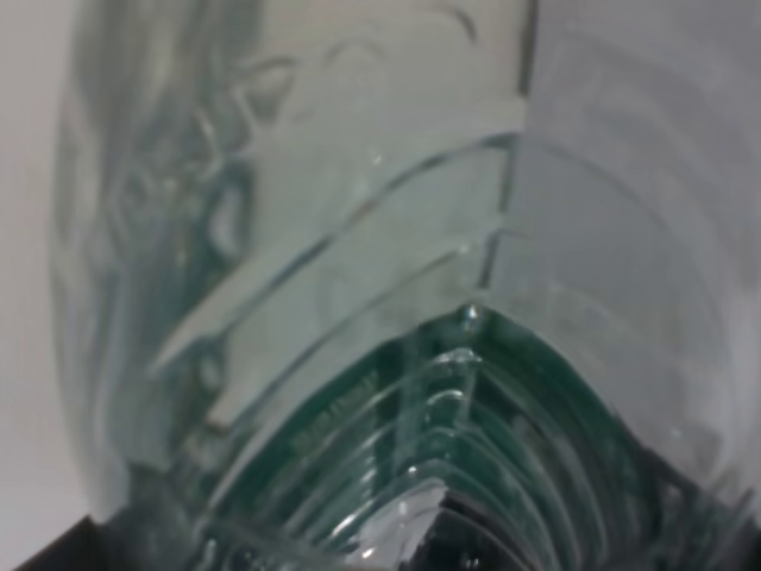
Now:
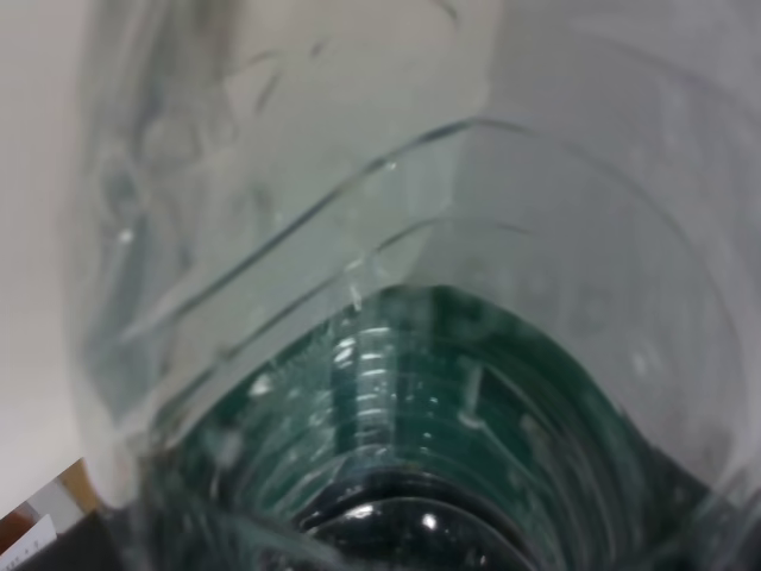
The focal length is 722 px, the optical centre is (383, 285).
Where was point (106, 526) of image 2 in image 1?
on the gripper
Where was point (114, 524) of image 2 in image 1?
on the gripper
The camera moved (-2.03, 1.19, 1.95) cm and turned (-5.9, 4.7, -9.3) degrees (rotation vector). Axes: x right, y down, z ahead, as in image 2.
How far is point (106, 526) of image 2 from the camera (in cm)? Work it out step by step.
Match in image 1: it moves with the camera, so can't triangulate
Depth ≈ 9.3 cm
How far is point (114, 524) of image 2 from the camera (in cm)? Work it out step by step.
Match in image 1: it moves with the camera, so can't triangulate
Depth ≈ 9.7 cm
